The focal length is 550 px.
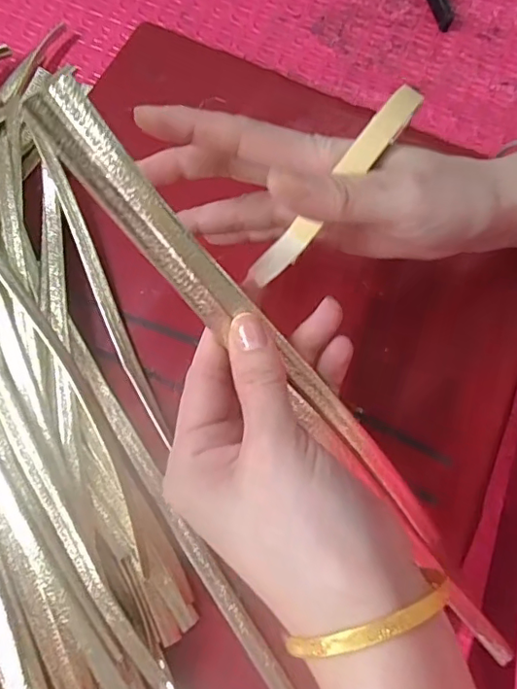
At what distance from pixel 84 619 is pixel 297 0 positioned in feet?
1.36

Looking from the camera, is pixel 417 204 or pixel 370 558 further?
pixel 417 204

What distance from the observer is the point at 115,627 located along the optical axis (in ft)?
0.85

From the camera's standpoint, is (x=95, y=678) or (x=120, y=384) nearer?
(x=95, y=678)

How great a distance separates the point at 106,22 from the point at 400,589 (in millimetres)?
402

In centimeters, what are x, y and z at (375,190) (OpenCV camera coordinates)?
(4.0, -5.4, 18.6)

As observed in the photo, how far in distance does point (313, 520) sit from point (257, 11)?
0.37 meters

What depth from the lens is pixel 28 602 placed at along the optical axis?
255 mm

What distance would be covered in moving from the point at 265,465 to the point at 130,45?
310 mm

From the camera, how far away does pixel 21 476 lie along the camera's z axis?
26.3cm

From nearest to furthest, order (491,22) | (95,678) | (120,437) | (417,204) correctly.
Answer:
(417,204) → (95,678) → (120,437) → (491,22)

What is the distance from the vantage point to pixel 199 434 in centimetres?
19.5

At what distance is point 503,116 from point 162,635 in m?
0.37

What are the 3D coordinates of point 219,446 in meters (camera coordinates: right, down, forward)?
(-0.014, 0.033, 0.194)

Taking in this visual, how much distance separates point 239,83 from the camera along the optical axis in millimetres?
348

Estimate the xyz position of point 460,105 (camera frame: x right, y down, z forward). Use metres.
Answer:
(0.140, -0.167, 0.367)

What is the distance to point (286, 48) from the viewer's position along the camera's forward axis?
375 mm

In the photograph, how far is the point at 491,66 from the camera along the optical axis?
1.236 ft

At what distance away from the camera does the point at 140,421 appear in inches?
11.94

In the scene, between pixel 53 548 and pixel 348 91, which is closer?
pixel 53 548

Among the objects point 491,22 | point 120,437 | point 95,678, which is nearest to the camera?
point 95,678

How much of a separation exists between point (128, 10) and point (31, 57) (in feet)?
0.27

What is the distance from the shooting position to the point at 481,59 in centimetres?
37.8
